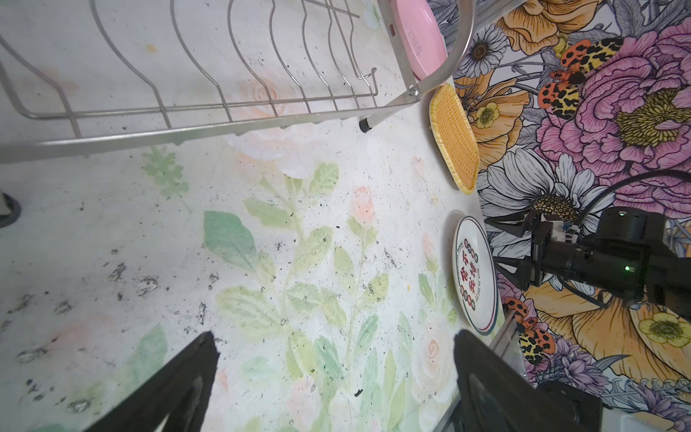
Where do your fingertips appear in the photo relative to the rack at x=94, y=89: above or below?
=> Below.
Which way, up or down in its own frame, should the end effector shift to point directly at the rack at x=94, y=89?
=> Up.
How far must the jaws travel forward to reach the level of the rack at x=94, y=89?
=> 100mm.
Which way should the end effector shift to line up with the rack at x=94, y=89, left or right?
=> Left.
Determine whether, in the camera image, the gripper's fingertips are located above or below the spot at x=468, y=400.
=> Above.
